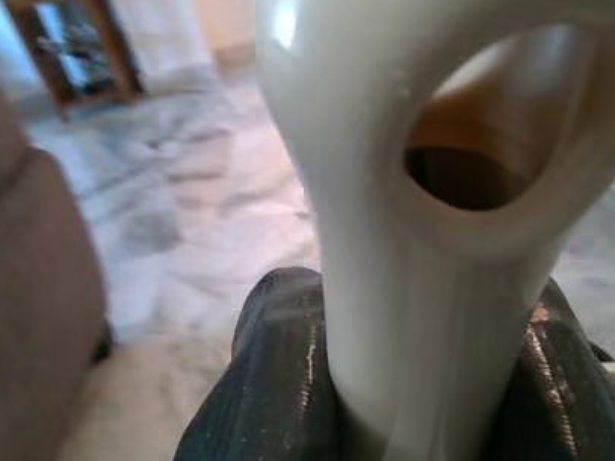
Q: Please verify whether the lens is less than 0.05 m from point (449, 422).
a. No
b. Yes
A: a.
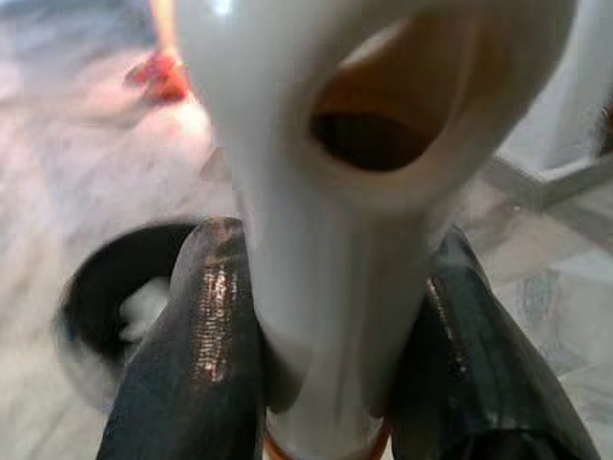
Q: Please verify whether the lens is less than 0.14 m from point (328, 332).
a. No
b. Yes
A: b.
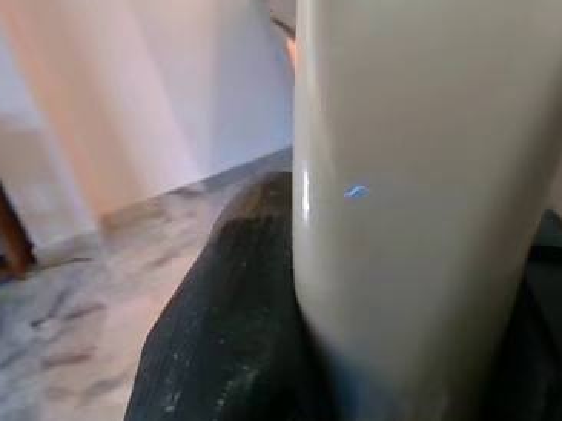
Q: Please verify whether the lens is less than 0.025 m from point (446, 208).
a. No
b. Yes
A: a.
